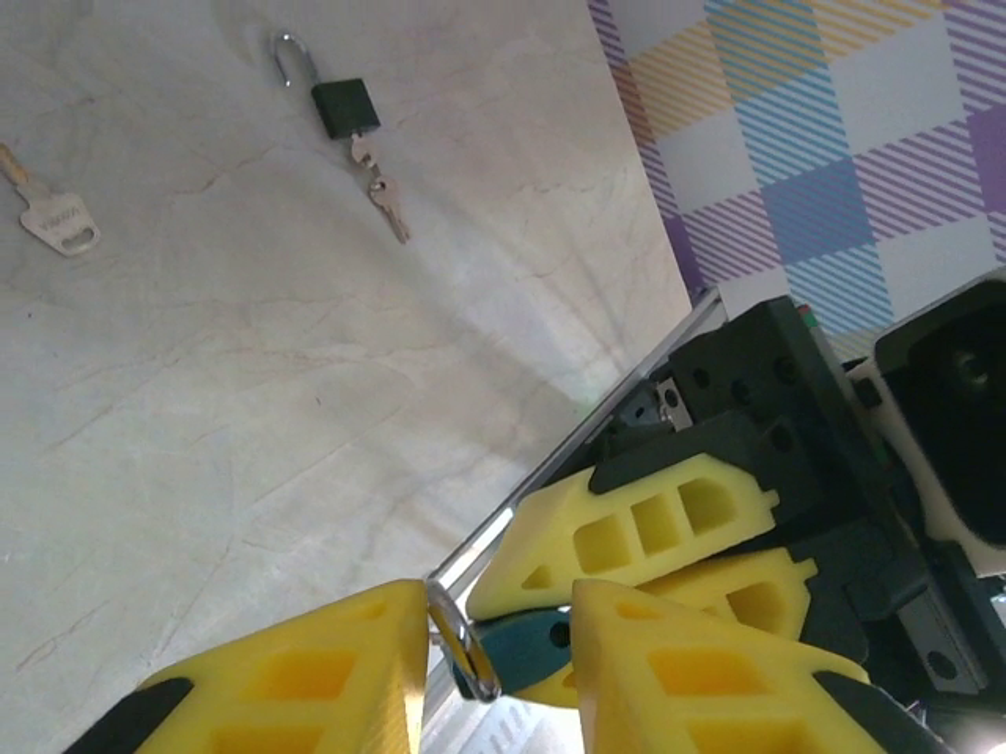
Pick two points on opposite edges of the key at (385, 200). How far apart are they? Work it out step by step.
Actual span ≈ 3.4 cm
Endpoints: (379, 176), (394, 232)
Apparent span = sqrt((394 - 379)^2 + (232 - 176)^2) = 58 px
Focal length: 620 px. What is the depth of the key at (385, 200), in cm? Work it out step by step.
Distance from the camera = focal length * actual span / apparent span = 620 * 3.4 / 58 = 36.3 cm
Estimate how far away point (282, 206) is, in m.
0.316
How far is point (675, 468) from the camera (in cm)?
13.0
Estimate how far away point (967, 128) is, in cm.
52.8
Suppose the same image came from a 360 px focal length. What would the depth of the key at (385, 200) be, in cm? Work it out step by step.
Distance from the camera = focal length * actual span / apparent span = 360 * 3.4 / 58 = 21.1 cm
